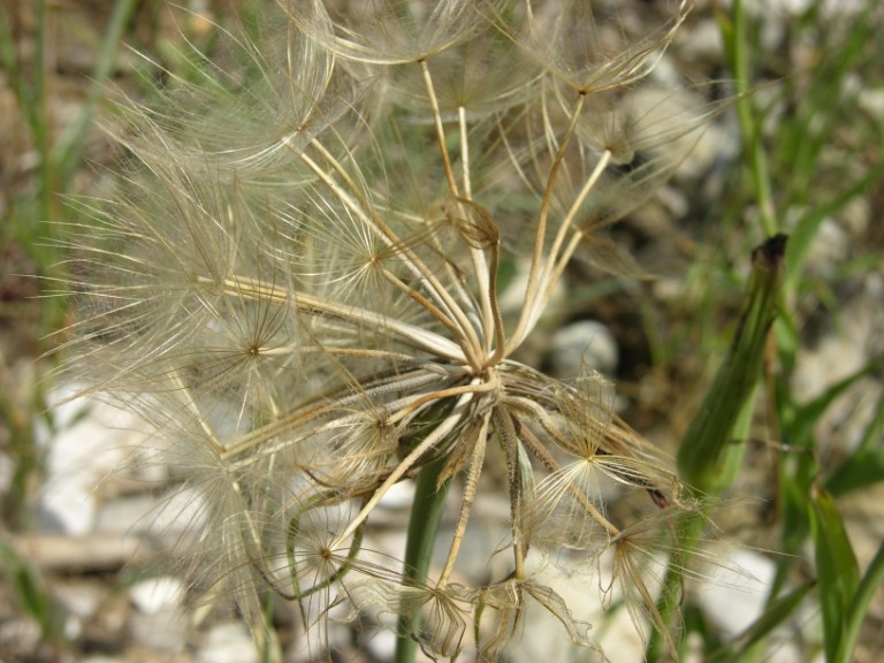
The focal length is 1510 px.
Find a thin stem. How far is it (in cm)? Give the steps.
Position in the image: (540, 239)
Opposite edges: (510, 352), (581, 94)
Apparent span = sqrt((581 - 510)**2 + (352 - 94)**2) = 268 px
Physical span ~ 3.1 cm
Distance = focal length * physical span / apparent span = 1510 * 3.1 / 268 = 17.5 cm
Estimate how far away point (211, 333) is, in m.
0.171
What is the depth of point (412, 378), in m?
0.168
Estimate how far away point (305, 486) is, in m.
0.167
